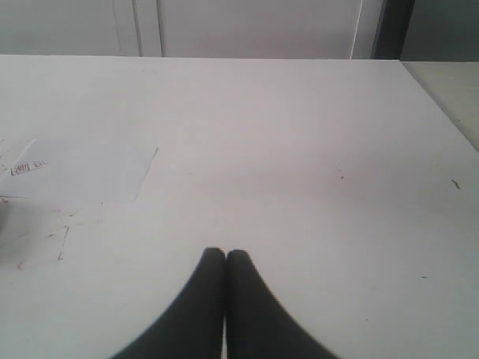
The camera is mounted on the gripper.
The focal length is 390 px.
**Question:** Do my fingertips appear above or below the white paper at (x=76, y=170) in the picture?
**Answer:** Below.

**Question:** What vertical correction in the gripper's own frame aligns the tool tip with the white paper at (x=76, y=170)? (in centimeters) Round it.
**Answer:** 8 cm down.

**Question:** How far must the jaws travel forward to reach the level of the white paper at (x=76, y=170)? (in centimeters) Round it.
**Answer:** 33 cm.

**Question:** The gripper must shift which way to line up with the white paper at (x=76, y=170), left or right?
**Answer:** Left.

